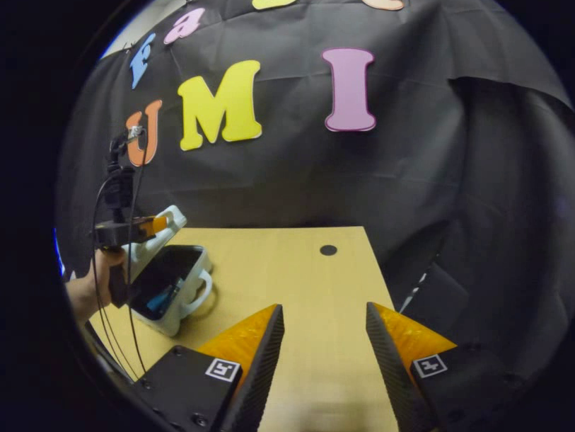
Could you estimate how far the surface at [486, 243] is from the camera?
58.9 centimetres
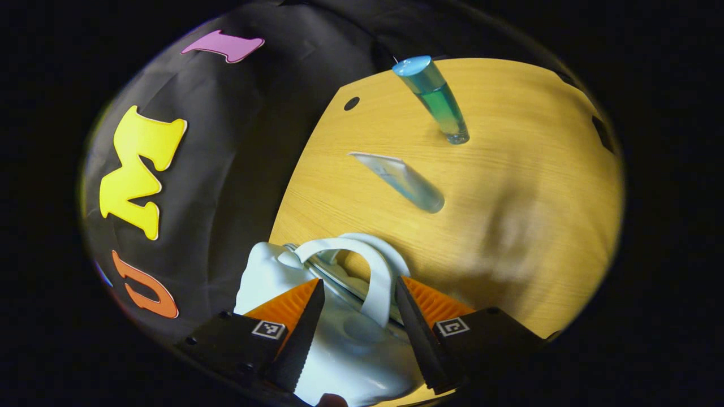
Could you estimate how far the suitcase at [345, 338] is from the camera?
8.7 centimetres
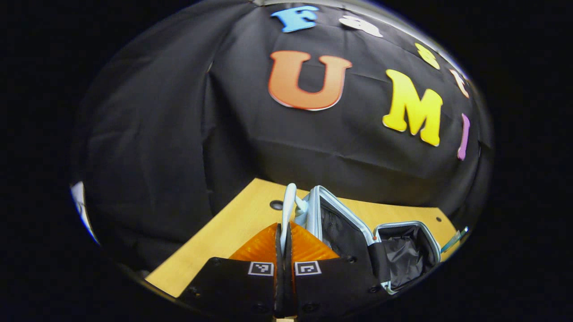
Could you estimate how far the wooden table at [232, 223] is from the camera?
31.1 centimetres
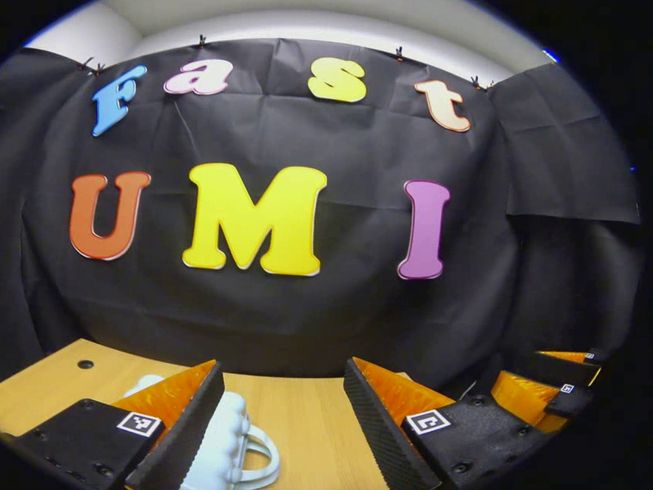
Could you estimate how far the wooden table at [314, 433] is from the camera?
36.1 centimetres
